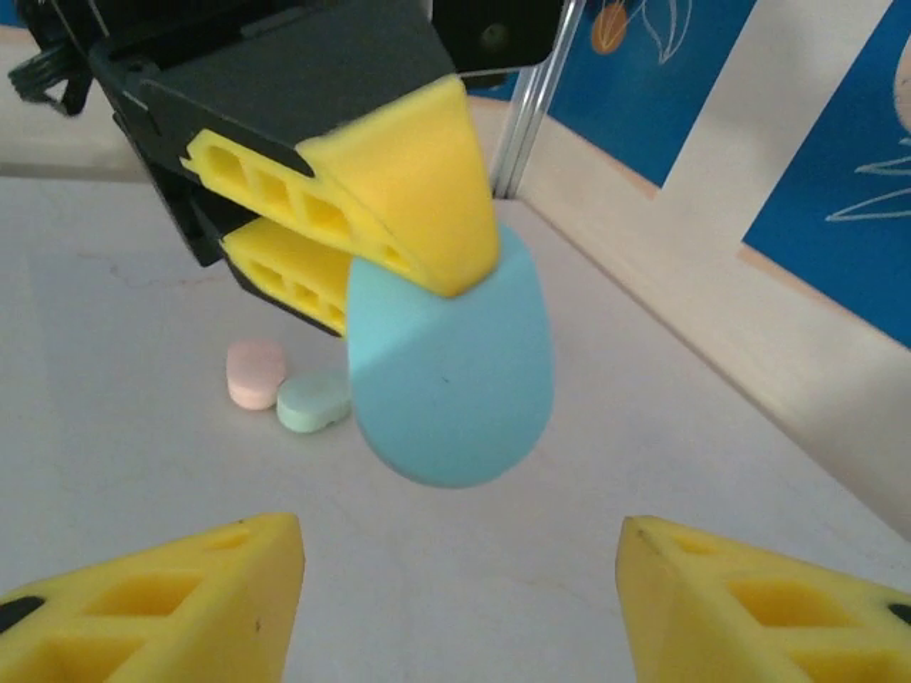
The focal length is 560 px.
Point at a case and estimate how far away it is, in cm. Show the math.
Pixel: (449, 356)
Endpoints: (349, 387), (552, 341)
Size in pixels = sqrt((552 - 349)**2 + (387 - 341)**2) = 208 px
Real size ~ 4.0 cm
Distance = focal length * real size / size in pixels = 560 * 4.0 / 208 = 10.8 cm
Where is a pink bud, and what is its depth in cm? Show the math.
Pixel: (255, 373)
Endpoints: (225, 374), (286, 374)
Size in pixels = 286 - 225 = 61 px
Real size ~ 4.2 cm
Distance = focal length * real size / size in pixels = 560 * 4.2 / 61 = 38.6 cm
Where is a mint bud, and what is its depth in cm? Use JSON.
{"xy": [315, 401], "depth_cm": 39.1}
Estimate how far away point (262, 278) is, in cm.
14.3
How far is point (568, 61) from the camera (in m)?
0.79
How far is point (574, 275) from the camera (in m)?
0.72
